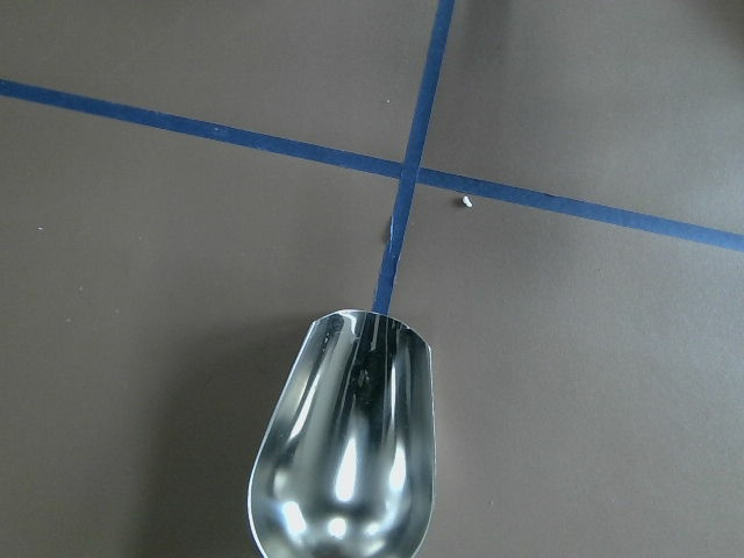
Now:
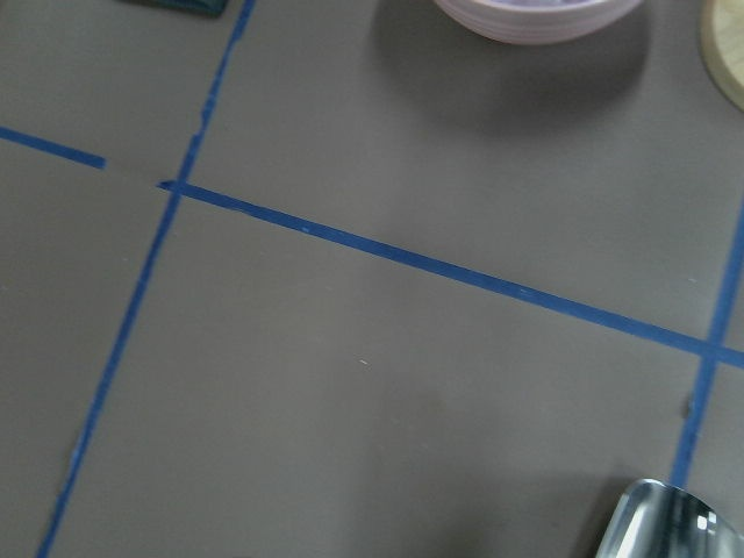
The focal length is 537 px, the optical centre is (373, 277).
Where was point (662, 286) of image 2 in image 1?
[357, 111]
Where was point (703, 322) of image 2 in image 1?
[400, 144]
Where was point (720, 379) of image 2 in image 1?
[417, 200]
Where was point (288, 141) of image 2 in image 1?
out of view
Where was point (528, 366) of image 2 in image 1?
[225, 210]
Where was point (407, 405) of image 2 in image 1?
[95, 268]
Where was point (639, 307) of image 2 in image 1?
[336, 135]
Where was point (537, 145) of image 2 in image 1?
out of view
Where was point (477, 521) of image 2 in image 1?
[180, 381]
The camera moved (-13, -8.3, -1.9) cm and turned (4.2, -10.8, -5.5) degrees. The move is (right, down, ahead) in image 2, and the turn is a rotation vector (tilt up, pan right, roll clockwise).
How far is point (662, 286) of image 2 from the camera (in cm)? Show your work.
In image 1: (357, 111)
Lens distortion: small
Corrected for the turn = (357, 111) rotated by (-4.2, 10.8, 5.5) degrees = (472, 155)
Shift in x = 472 - 662 = -190 px
Pixels from centre = 472 - 373 = 99 px
Depth = (focal length * move right - pixels from centre * move ahead) / shift = (537 * (-13) - 99 * (-1.9)) / (-190) = (-6981 - (-188.1)) / (-190) = -6792.9 / (-190) = 35.8 cm
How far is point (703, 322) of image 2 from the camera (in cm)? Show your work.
In image 1: (400, 144)
Lens distortion: small
Corrected for the turn = (400, 144) rotated by (-4.2, 10.8, 5.5) degrees = (513, 190)
Shift in x = 513 - 703 = -190 px
Pixels from centre = 513 - 373 = 140 px
Depth = (focal length * move right - pixels from centre * move ahead) / shift = (537 * (-13) - 140 * (-1.9)) / (-190) = (-6981 - (-266)) / (-190) = -6715 / (-190) = 35.3 cm
